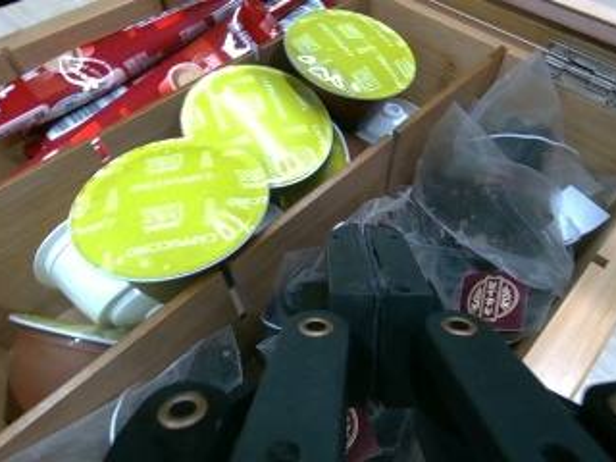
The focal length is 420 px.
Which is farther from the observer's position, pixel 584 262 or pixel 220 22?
pixel 220 22

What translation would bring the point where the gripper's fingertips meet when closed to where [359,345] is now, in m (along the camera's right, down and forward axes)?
(-0.004, 0.015, -0.033)

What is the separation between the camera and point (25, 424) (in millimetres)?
89

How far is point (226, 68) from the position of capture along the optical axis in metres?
0.155

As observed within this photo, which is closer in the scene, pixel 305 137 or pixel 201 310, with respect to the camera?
pixel 201 310

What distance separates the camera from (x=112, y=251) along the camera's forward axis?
10.4 cm

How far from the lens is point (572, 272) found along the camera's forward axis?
0.115 metres

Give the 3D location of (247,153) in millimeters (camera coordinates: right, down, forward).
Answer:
(-18, -24, 127)

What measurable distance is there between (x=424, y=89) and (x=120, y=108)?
0.434ft

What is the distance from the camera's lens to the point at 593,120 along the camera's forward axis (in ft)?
0.491

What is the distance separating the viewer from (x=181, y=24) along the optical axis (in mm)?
167

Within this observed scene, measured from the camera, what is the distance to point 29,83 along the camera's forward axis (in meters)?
0.147

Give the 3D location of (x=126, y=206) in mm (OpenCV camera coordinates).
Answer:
(-48, -6, 113)

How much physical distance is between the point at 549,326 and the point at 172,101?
136 mm

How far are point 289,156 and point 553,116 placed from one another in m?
0.092

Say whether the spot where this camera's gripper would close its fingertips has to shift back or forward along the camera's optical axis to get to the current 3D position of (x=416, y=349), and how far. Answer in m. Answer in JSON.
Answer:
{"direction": "back", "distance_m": 0.036}

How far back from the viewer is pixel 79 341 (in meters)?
0.117

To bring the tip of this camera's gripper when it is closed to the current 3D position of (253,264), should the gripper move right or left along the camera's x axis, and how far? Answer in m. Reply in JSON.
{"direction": "left", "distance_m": 0.028}

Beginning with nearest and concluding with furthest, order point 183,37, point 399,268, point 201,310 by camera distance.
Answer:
point 399,268
point 201,310
point 183,37

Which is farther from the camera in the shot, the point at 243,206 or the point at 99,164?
the point at 99,164

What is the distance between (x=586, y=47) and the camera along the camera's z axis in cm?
14.4

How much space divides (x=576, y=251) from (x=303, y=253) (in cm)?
8.7

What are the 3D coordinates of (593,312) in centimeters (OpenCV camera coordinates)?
(6.9, 2.0, 9.8)

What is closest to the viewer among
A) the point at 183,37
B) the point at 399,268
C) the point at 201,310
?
the point at 399,268

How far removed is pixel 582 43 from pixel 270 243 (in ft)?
0.433

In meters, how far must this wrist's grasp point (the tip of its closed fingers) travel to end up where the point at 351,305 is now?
0.035
